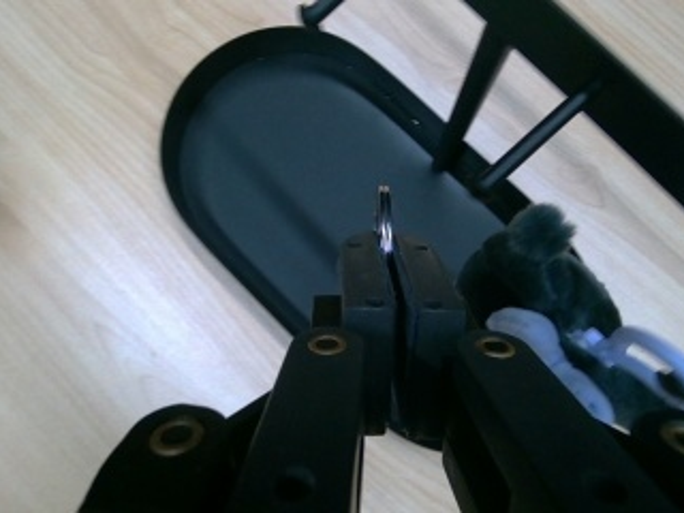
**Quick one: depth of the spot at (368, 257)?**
95 mm

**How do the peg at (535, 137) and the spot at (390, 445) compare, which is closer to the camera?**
the peg at (535, 137)

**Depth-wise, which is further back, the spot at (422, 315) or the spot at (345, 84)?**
the spot at (345, 84)

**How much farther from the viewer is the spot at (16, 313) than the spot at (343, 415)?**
252 mm

